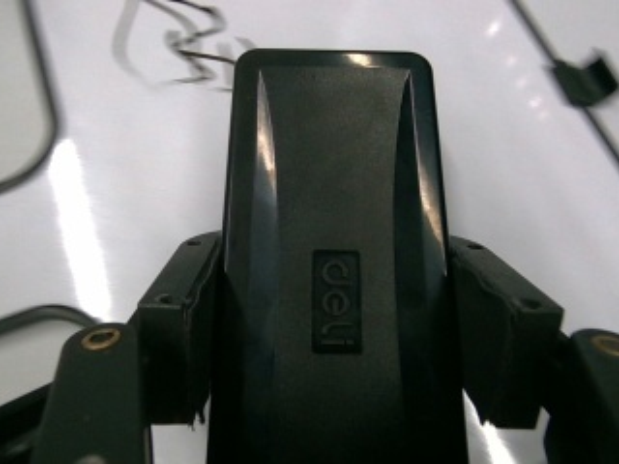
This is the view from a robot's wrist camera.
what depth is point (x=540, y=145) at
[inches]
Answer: about 5.3 in
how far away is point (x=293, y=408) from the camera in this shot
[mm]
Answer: about 70 mm
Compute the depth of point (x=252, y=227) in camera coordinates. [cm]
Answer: about 8.1 cm
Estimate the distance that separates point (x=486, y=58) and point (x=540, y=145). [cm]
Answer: about 3.5 cm
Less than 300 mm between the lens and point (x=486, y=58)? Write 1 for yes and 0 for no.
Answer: 1
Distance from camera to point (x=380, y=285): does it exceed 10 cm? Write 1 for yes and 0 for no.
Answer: 0
